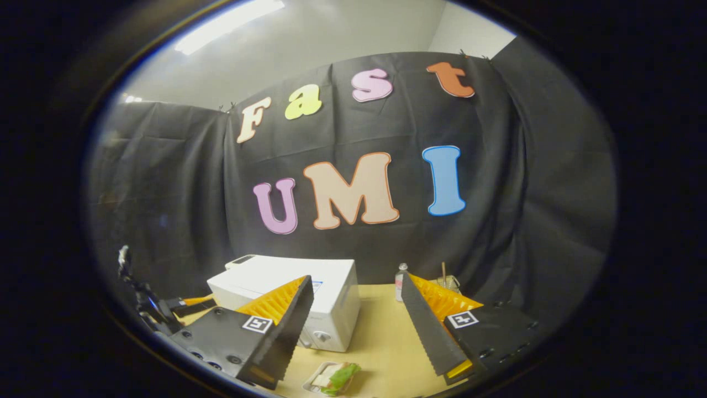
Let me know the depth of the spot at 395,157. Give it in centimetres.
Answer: 64.1 centimetres
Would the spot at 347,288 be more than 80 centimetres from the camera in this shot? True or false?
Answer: false
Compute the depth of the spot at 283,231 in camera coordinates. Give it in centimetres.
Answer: 81.9 centimetres
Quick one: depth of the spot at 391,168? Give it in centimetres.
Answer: 65.0 centimetres
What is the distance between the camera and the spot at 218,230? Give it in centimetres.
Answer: 87.1 centimetres
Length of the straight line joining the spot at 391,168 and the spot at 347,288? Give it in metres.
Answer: 0.496 metres
